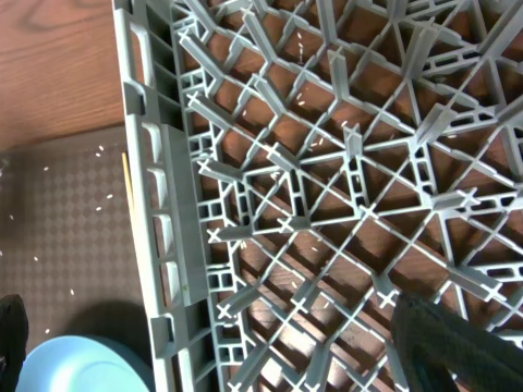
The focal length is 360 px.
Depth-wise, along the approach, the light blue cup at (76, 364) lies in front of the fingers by 20.3 centimeters.
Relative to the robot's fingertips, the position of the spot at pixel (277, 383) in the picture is lower.
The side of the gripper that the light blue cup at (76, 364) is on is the left.
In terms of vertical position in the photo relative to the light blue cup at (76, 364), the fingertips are further up.
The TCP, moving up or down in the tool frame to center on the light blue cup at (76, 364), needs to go 26.2 centimeters down.
